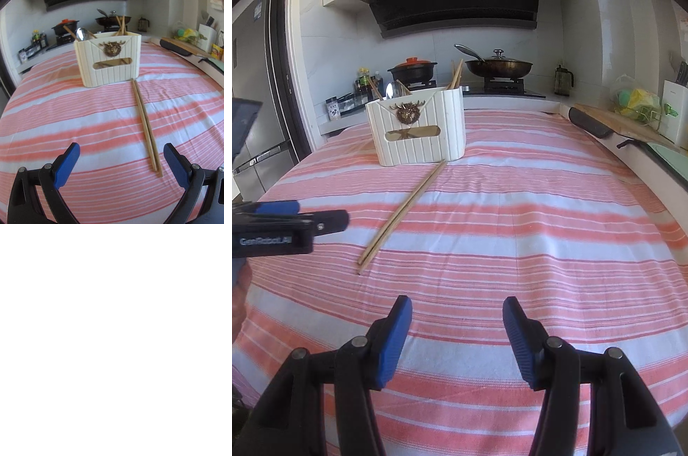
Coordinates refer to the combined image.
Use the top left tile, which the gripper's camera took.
distance the point at 134,122 and the cream utensil caddy seen at 110,60
(in centimeters) -> 15.3 centimetres
which is deeper the point at 189,159 or the point at 77,81 -> The point at 77,81
Is the point at 134,122 nearer to the camera than the kitchen worktop seen at 49,53, or the other way round? -> The point at 134,122
How far off is the cream utensil caddy seen at 110,60 from whoever took this picture (centimeters)? -> 22.9 centimetres
Depth check: is the point at 48,90 in front of the point at 137,57 from the camera's point of view? Reply YES or NO. -> NO
